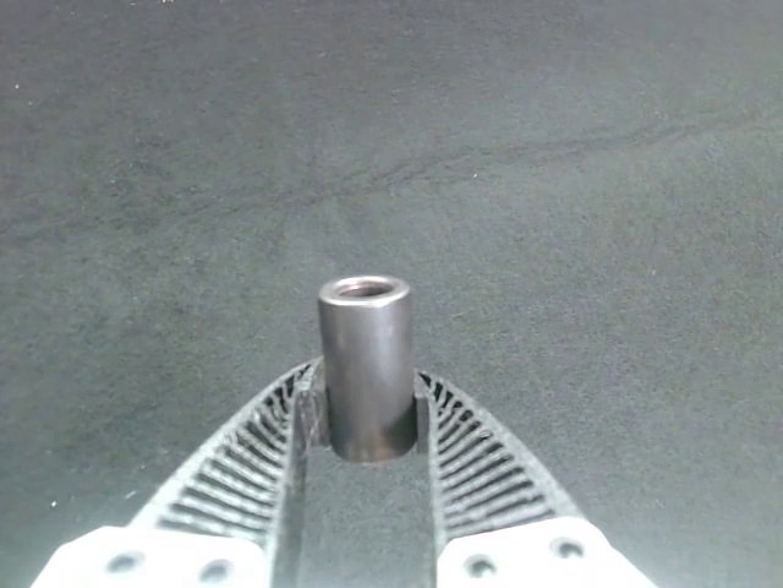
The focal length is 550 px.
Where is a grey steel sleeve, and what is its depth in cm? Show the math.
Pixel: (363, 355)
Endpoints: (363, 275), (372, 460)
Size in the image = sqrt((372 - 363)**2 + (460 - 275)**2) = 185 px
Real size ~ 3.9 cm
Distance = focal length * real size / size in the image = 550 * 3.9 / 185 = 11.6 cm
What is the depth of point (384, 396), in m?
0.11
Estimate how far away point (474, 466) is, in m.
0.10
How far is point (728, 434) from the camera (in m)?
0.24
